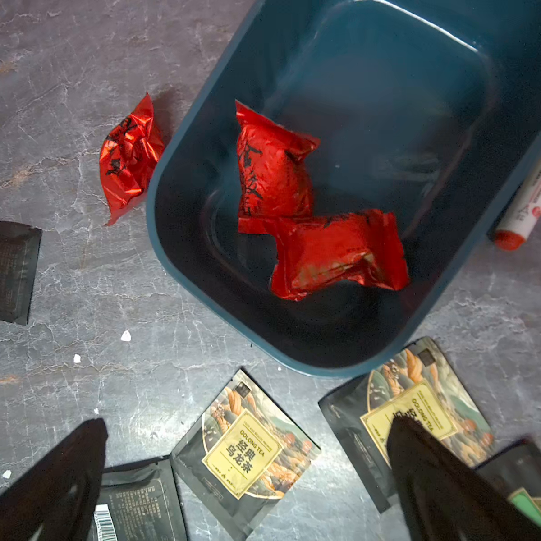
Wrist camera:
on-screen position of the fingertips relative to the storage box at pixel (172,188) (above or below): Below.
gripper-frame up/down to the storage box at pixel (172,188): Up by 4 cm.
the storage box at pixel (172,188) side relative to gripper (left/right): Left.
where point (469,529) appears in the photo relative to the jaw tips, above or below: Below.
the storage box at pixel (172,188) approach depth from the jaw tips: 13 cm.
